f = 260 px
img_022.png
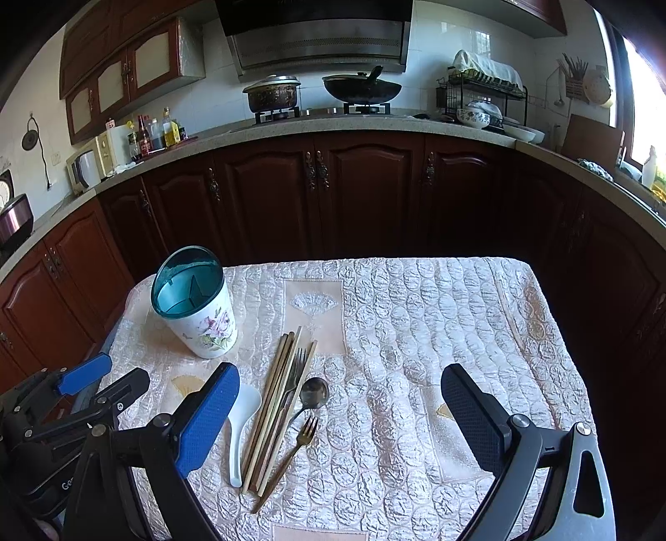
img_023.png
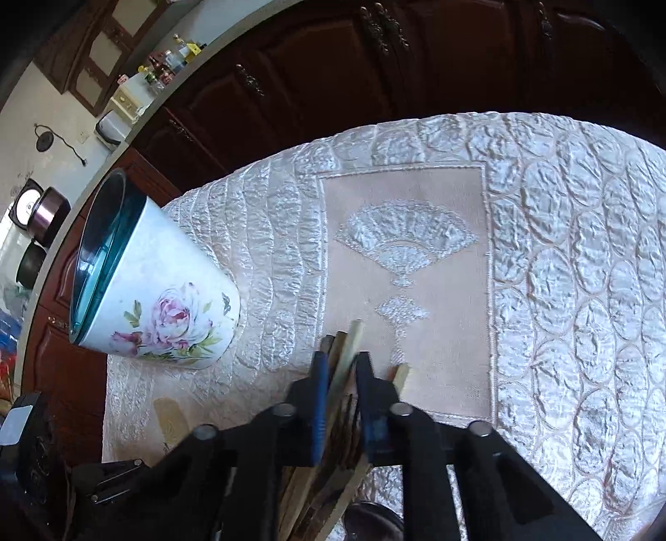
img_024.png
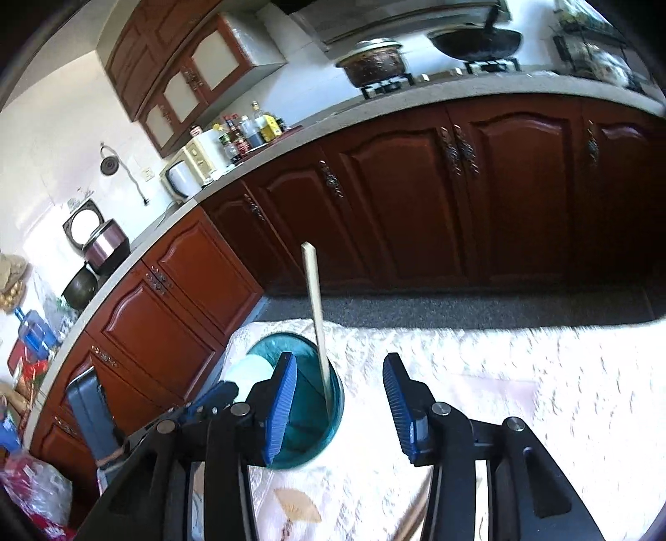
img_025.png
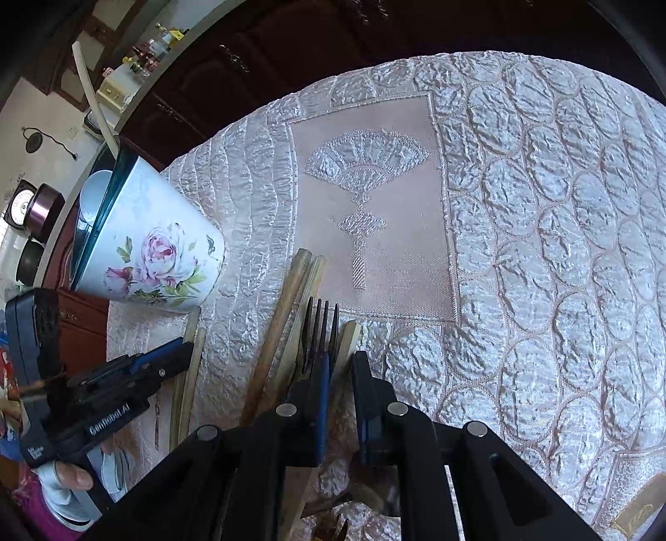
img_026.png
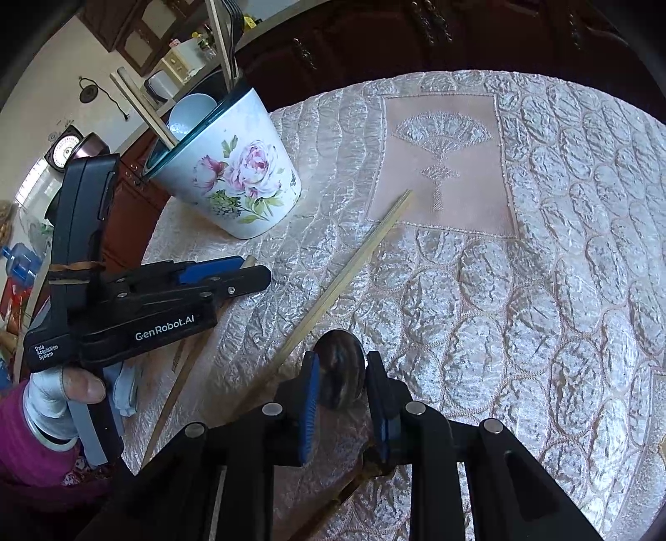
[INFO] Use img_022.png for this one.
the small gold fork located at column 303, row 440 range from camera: 277mm
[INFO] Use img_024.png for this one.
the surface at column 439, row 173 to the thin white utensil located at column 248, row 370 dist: 707mm
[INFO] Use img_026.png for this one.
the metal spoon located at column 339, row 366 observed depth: 110mm
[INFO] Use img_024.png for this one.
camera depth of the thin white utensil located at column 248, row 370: 222mm
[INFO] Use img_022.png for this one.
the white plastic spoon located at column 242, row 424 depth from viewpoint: 290mm
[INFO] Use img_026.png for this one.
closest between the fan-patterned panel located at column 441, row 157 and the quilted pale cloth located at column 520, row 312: the quilted pale cloth
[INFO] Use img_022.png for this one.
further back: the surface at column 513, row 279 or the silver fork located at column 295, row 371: the surface at column 513, row 279
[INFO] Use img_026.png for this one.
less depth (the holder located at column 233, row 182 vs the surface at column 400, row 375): the surface at column 400, row 375
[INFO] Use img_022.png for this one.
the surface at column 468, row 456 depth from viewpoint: 236mm
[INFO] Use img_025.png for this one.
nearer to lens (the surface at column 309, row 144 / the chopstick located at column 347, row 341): the chopstick located at column 347, row 341
